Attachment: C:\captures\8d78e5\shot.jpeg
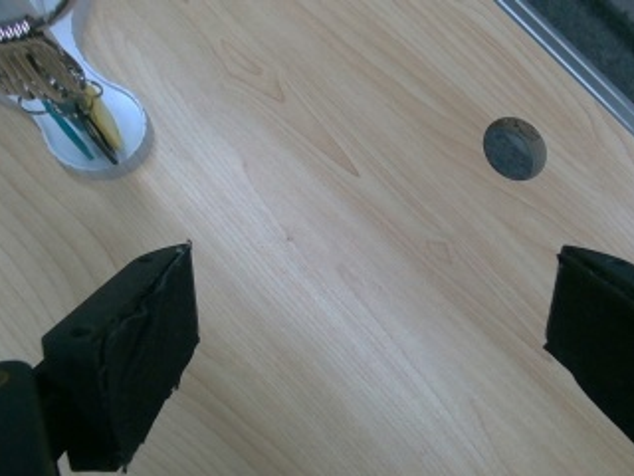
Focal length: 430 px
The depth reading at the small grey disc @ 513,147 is 310 millimeters.
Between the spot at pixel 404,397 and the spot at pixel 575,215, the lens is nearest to the spot at pixel 404,397.
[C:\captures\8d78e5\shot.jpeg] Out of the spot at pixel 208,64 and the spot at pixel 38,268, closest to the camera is the spot at pixel 38,268.
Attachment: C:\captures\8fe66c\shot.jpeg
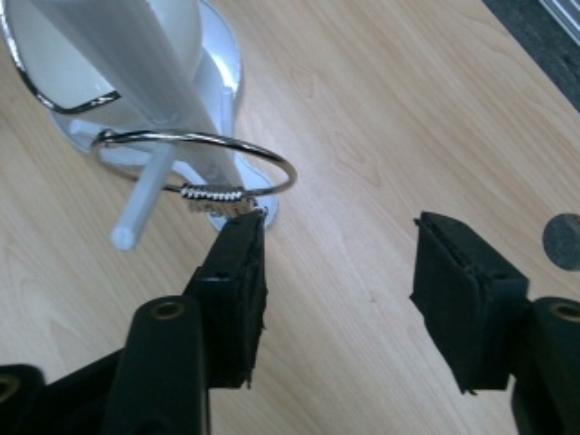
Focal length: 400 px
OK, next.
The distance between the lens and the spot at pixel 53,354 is 313 millimeters.
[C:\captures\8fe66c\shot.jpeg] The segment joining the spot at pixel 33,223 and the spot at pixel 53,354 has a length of 106 millimeters.
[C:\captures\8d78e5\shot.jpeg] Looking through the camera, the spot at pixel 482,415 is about 266 millimeters away.
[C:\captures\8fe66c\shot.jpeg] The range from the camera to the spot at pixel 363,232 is 326 millimeters.
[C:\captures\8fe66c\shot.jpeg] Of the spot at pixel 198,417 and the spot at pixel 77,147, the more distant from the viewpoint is the spot at pixel 77,147.
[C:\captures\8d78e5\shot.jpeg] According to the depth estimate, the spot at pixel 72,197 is 262 millimeters from the camera.
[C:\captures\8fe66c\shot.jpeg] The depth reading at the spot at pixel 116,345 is 314 millimeters.
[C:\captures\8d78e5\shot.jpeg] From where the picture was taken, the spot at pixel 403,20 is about 317 millimeters away.
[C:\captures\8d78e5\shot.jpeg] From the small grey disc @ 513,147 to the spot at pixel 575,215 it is 66 millimeters.
